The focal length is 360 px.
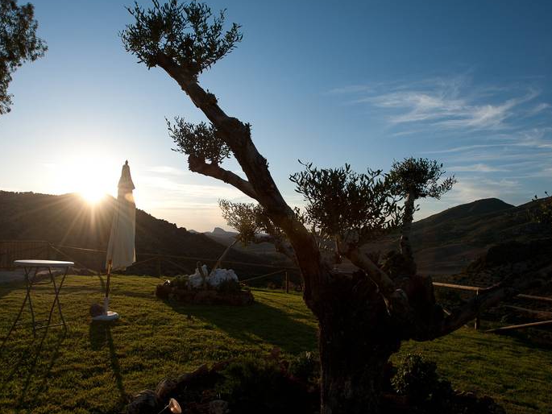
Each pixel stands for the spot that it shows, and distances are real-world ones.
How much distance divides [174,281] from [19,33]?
13.5 metres

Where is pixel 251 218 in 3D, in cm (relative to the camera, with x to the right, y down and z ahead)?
(-46, 22, 661)

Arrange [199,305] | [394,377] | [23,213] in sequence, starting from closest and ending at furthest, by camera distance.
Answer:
[394,377], [199,305], [23,213]

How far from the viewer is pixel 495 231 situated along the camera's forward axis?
55258mm

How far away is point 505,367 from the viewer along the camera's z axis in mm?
7786

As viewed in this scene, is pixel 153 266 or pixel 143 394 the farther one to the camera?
pixel 153 266

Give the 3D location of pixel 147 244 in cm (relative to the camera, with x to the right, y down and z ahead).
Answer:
(-1368, 404, 3835)

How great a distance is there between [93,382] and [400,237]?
5.12 meters

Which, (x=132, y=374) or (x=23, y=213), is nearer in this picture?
(x=132, y=374)

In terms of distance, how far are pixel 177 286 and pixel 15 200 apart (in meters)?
40.8

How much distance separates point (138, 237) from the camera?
39.4 meters

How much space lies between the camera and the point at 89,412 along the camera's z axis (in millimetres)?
4392

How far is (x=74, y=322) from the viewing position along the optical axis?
871 centimetres

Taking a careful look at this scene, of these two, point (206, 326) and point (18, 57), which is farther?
point (18, 57)

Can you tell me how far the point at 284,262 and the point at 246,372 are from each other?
1353 inches

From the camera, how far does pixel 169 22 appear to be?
15.2 ft

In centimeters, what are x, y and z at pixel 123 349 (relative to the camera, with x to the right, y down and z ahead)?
(-298, 279, 694)

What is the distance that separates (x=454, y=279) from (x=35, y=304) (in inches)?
933

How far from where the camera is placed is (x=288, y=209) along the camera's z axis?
3.70 m

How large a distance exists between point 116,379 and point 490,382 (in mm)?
6471

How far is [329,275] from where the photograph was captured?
3933mm

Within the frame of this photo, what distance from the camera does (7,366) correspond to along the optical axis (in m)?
5.71

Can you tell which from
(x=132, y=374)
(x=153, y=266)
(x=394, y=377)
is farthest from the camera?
(x=153, y=266)
